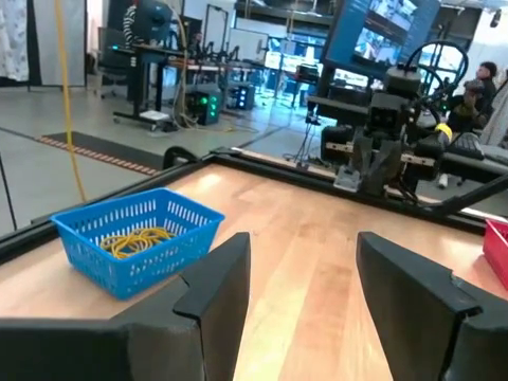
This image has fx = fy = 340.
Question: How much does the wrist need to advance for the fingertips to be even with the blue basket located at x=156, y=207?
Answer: About 32 cm

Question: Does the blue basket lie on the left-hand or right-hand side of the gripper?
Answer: Left

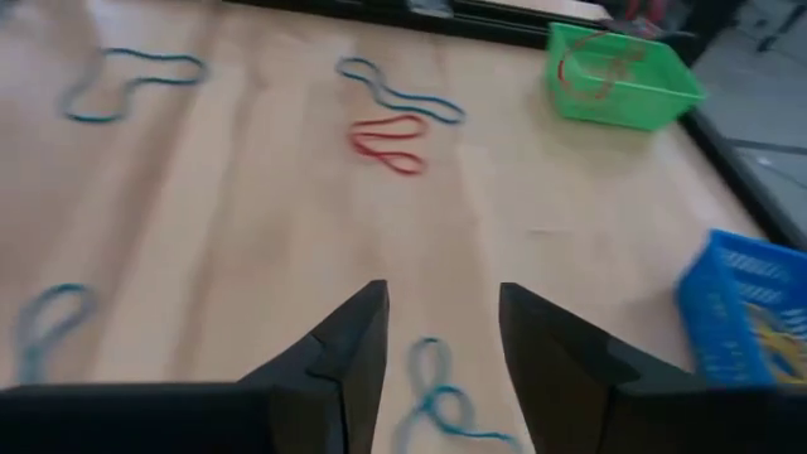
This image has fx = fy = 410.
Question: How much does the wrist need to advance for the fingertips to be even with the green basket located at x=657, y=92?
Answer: About 35 cm

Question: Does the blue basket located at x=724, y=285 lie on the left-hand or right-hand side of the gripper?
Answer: Right

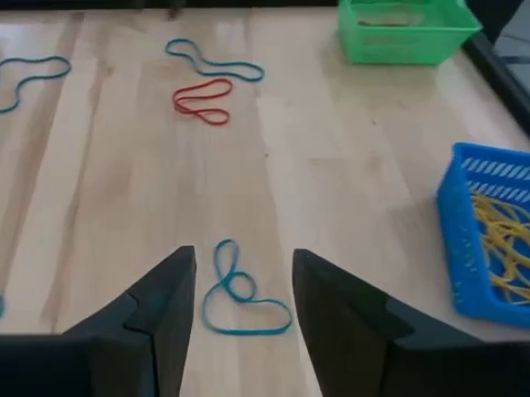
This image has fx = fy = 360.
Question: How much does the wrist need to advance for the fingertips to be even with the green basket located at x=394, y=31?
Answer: About 38 cm

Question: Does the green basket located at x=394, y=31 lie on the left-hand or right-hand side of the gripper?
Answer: Right

